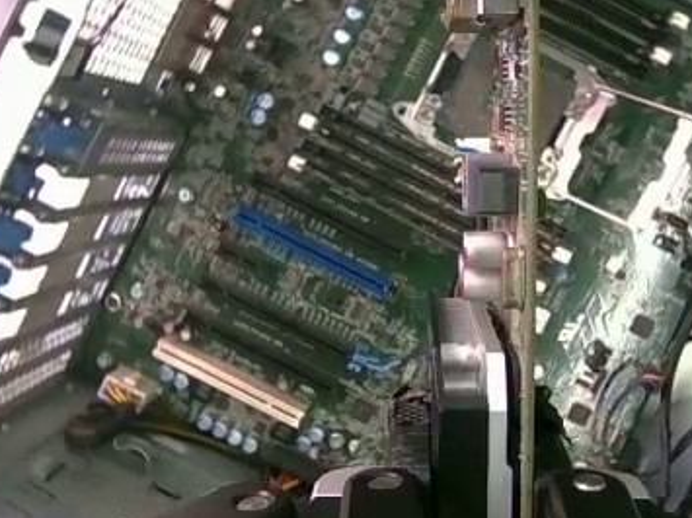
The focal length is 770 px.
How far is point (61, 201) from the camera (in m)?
0.307
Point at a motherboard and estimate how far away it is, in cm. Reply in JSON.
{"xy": [336, 174], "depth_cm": 40.8}
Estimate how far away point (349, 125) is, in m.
0.404
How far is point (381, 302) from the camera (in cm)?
41.1
